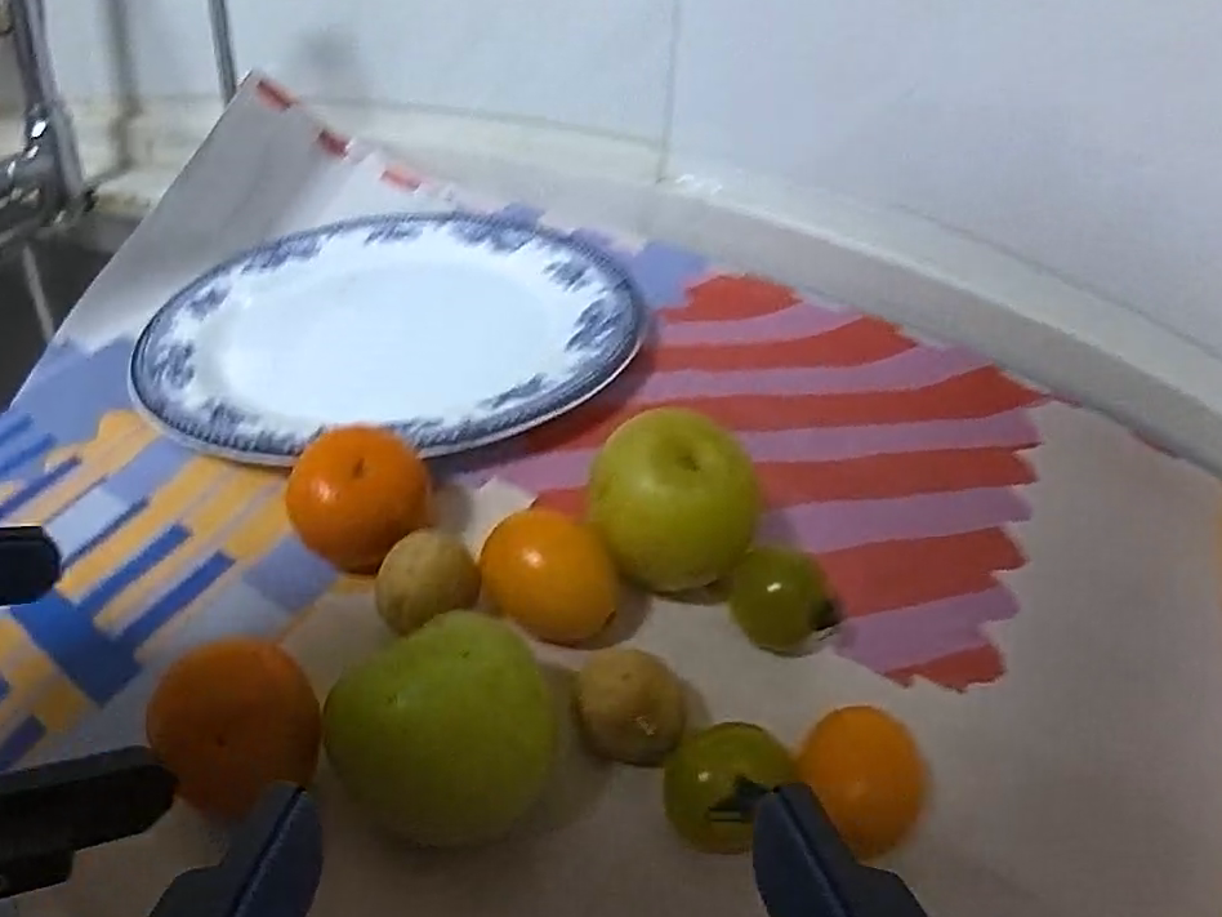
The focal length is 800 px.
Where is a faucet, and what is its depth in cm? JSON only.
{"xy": [43, 170], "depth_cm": 49.0}
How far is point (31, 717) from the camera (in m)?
0.192
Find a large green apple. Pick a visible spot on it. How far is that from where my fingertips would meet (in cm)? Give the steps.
Where the fingertips would meet: pixel (545, 797), depth ≈ 12.9 cm
Large green apple: pixel (444, 735), depth ≈ 14.9 cm
Ahead = object depth − fingertip depth = 14.9 − 12.9 = 2.0 cm
Right of the fingertips ≈ -1.9 cm
Down from the fingertips ≈ -0.6 cm
Total distance = √(ahead² + right² + down²) = √(2.0² + (-1.9)² + (-0.6)²) = 2.8 cm
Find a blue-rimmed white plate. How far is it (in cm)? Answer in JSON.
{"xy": [458, 333], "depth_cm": 32.7}
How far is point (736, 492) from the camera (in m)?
0.200
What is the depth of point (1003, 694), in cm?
20.4
